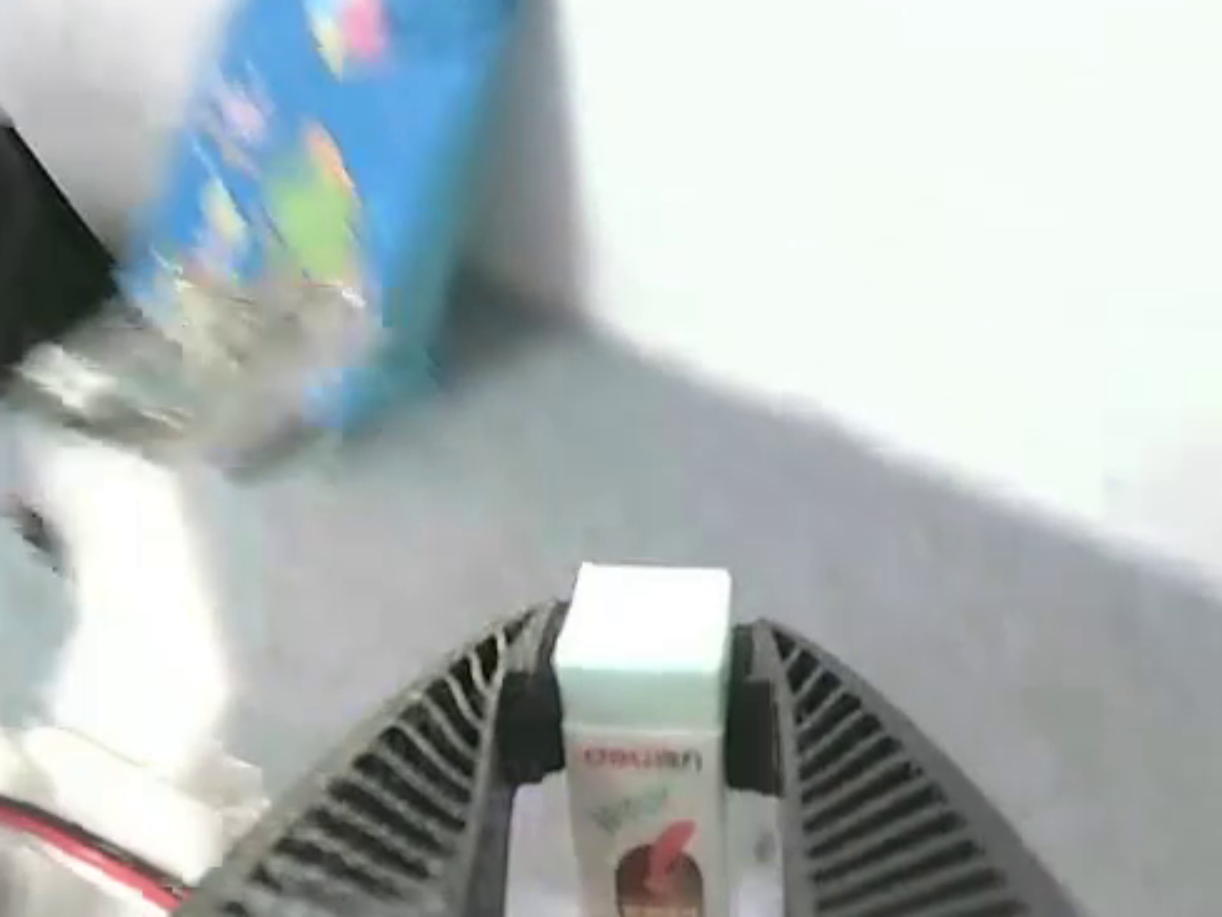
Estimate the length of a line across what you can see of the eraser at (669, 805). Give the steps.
Actual span ≈ 1.7 cm
Edge pixels: (570, 805), (724, 806)
Apparent span = √((724 - 570)² + (806 - 805)²) = 154 px
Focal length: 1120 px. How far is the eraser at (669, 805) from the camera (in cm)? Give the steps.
Depth = focal length · actual span / apparent span = 1120 · 1.7 / 154 = 12.4 cm
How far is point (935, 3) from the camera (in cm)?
45.8
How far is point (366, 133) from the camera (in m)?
0.586
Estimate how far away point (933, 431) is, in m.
0.568
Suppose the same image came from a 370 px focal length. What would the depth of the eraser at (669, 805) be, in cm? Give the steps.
Depth = focal length · actual span / apparent span = 370 · 1.7 / 154 = 4.1 cm
